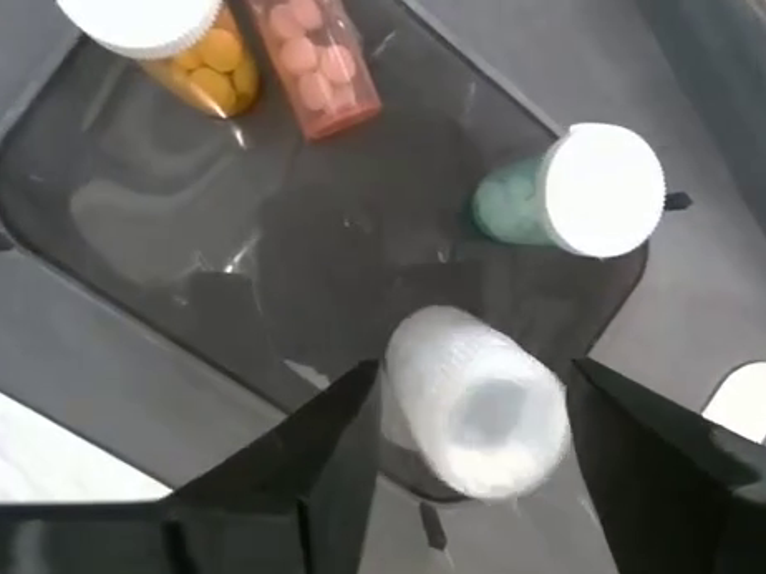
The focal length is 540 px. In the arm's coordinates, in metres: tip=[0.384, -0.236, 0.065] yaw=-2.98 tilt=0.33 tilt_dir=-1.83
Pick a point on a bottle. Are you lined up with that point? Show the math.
Bottle: at (307, 30)
Going straight down, the gripper lands at: (487, 387)
Offset right in the picture ≈ -0.040 m
Offset up in the picture ≈ 0.086 m
Picture right, in the arm's axes = (cos(yaw), sin(yaw)) = (cos(-2.98), sin(-2.98)) = (-0.987, -0.161)
Picture up, in the arm's axes = (-sin(yaw), cos(yaw)) = (0.161, -0.987)
Move = offset right * picture right + offset up * picture up = -0.040 * (-0.987, -0.161) + 0.086 * (0.161, -0.987) = (0.053, -0.078) m
Target = tip + move = (0.384, -0.236) + (0.053, -0.078) = (0.437, -0.314) m
Distance to move = sqrt(0.053^2 + (-0.078)^2) = 0.094 m
Lined up (within 0.02 m)? 0.094 >= 0.02, so no
